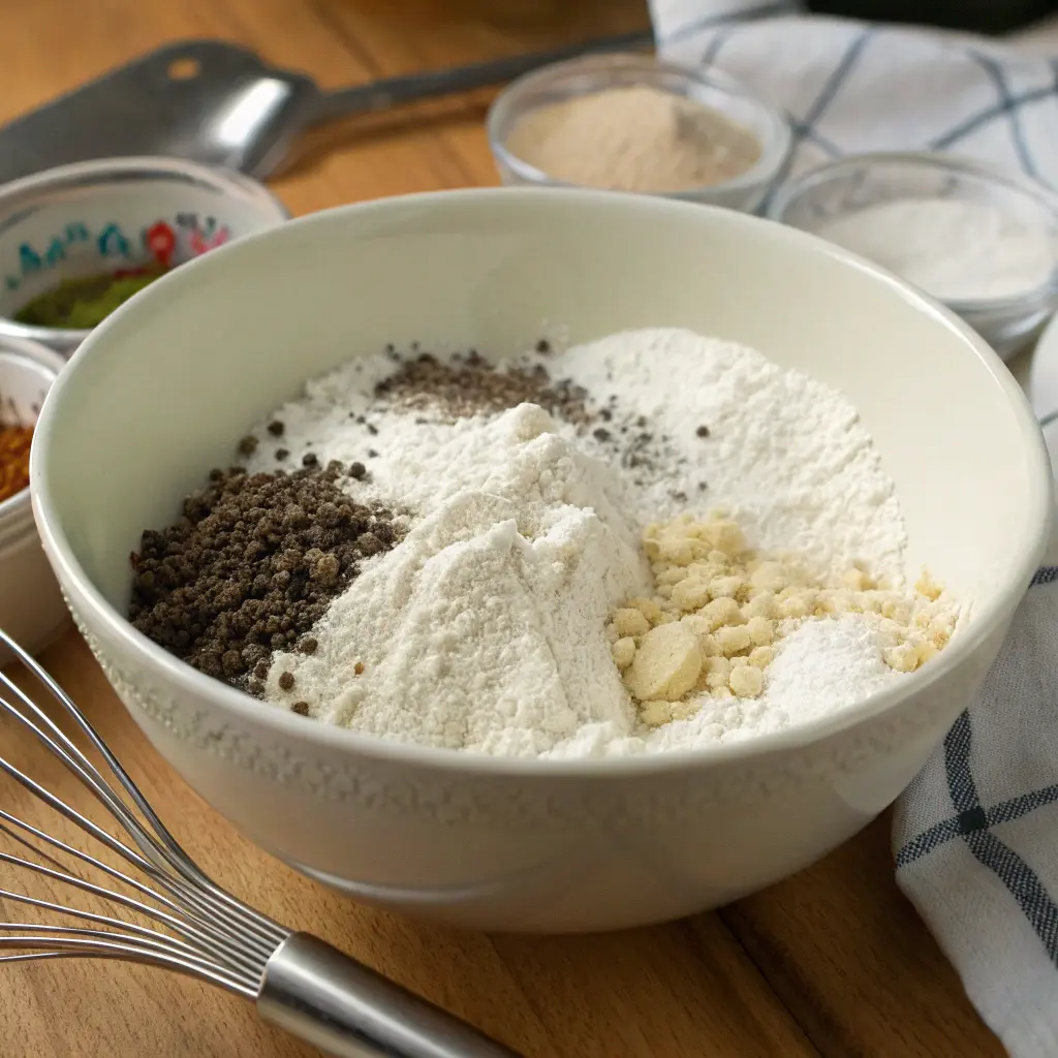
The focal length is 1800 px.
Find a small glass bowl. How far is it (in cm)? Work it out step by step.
Pixel: (651, 76)
Edges: (496, 97), (788, 137)
Size in pixels = √((788 − 496)² + (137 − 97)²) = 295 px
Real size ≈ 9.4 cm
Distance from the camera = focal length × real size / size in pixels = 1800 × 9.4 / 295 = 57.4 cm
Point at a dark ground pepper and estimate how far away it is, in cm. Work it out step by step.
Pixel: (252, 568)
Edges: (144, 633), (379, 507)
Size in pixels = √((379 − 144)² + (633 − 507)²) = 267 px
Real size ≈ 5.9 cm
Distance from the camera = focal length × real size / size in pixels = 1800 × 5.9 / 267 = 39.8 cm
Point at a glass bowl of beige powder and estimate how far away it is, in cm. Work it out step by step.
Pixel: (640, 131)
Edges: (489, 117), (787, 146)
Size in pixels = √((787 − 489)² + (146 − 117)²) = 299 px
Real size ≈ 9.3 cm
Distance from the camera = focal length × real size / size in pixels = 1800 × 9.3 / 299 = 56.0 cm
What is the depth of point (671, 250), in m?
0.448
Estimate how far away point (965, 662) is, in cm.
34.3
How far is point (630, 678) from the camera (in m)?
0.388
